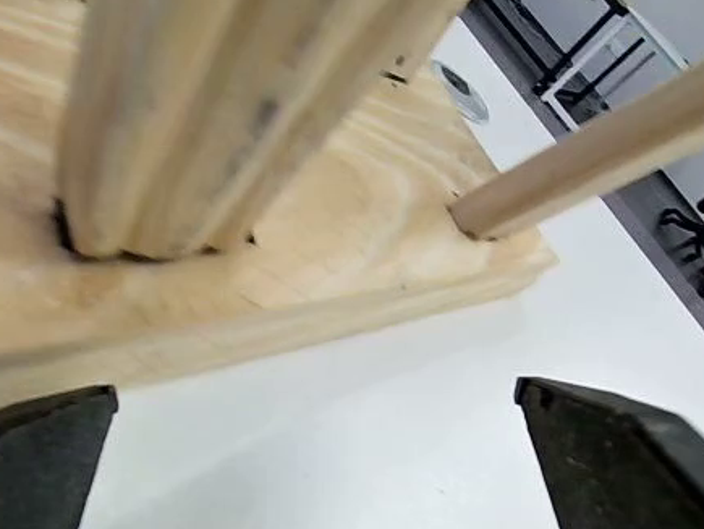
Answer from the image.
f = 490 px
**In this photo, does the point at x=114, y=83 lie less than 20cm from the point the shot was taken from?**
yes

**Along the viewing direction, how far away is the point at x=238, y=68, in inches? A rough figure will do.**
Approximately 3in.

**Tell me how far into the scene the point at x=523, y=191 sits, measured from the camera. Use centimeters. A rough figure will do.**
It's roughly 18cm from the lens.

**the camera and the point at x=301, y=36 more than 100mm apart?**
no

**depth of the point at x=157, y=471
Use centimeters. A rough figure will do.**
Close to 11cm.

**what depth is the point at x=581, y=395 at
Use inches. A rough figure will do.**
Estimated at 3in.

